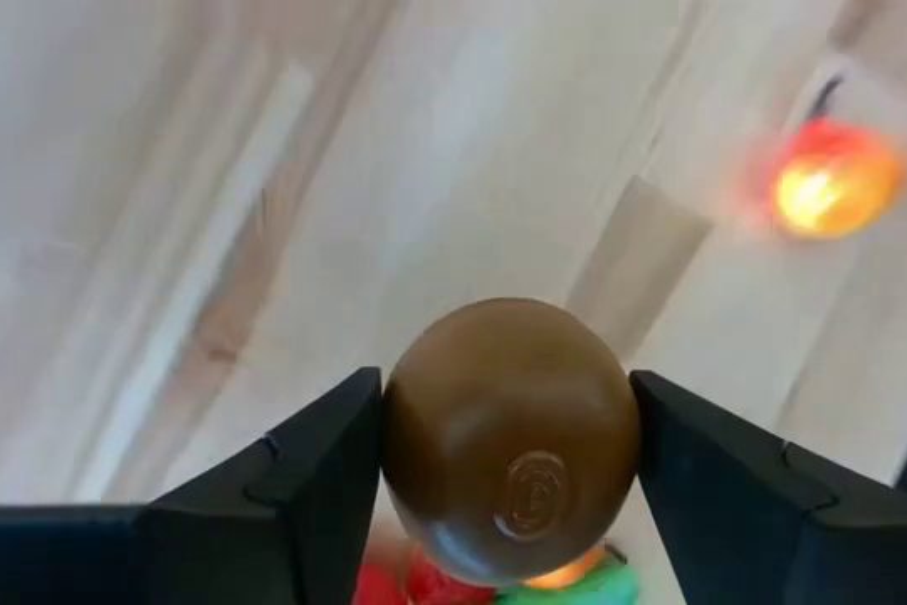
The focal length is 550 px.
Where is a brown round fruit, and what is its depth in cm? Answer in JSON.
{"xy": [511, 426], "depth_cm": 8.4}
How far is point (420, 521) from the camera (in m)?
0.09
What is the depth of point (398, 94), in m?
0.16
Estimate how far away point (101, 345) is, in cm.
14.7
